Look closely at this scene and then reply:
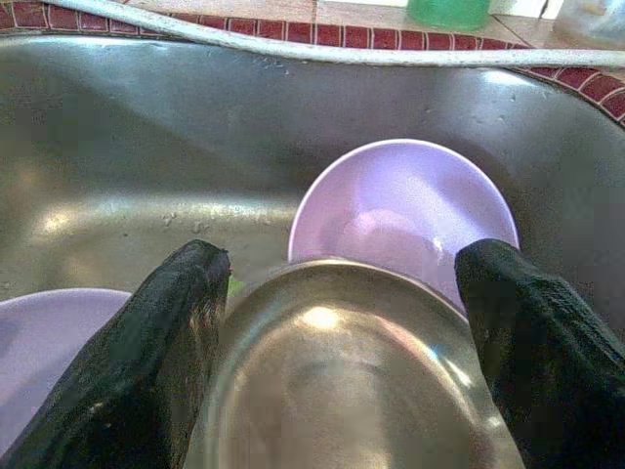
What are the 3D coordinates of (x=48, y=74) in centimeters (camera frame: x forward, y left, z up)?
(25.4, 17.2, 10.1)

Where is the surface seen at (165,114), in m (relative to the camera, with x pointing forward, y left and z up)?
(0.288, 0.108, 0.085)

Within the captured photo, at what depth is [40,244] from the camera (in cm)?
29.7

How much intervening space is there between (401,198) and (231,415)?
181 millimetres

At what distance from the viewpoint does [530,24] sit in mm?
312

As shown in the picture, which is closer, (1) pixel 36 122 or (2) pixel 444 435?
(2) pixel 444 435

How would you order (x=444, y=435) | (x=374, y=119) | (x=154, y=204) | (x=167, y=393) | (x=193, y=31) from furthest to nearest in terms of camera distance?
1. (x=154, y=204)
2. (x=374, y=119)
3. (x=193, y=31)
4. (x=444, y=435)
5. (x=167, y=393)

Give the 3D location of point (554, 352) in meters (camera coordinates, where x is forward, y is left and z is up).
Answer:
(0.064, -0.040, -0.020)

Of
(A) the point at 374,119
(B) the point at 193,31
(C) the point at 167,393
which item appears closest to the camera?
(C) the point at 167,393

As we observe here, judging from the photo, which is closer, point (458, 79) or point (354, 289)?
point (354, 289)

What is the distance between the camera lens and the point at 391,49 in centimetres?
26.6

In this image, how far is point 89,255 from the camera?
30.7cm

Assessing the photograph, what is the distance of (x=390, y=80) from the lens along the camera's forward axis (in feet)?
0.86

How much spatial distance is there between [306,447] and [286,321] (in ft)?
0.17

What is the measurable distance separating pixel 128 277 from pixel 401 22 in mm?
283

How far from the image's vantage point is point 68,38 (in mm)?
251

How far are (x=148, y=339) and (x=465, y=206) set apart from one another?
0.785 ft

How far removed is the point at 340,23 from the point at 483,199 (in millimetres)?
157

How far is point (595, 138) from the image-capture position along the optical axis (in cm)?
23.6

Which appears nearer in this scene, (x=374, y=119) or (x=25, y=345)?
(x=25, y=345)

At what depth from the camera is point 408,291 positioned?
0.19 metres

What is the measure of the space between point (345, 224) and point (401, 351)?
0.11 m

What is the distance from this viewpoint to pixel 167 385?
2.42 inches
